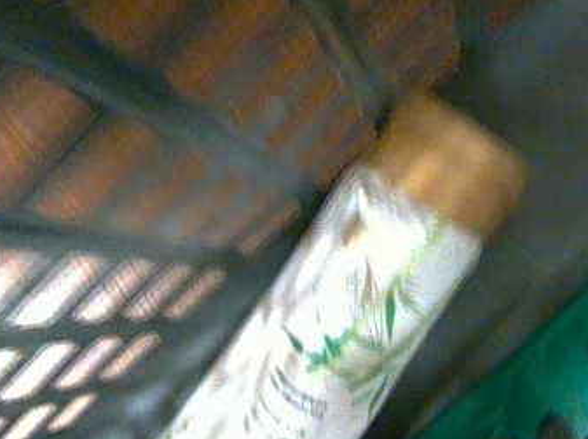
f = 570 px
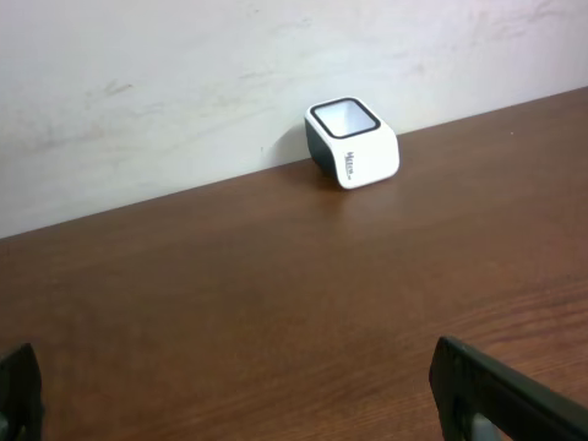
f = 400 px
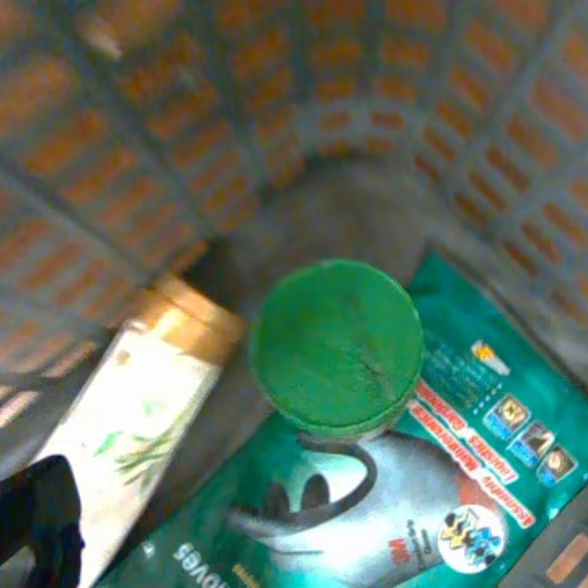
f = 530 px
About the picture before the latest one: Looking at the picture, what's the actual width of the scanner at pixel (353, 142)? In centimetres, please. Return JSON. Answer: {"result_cm": 11.5}
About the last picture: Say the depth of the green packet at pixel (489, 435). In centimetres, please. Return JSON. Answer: {"result_cm": 26.4}
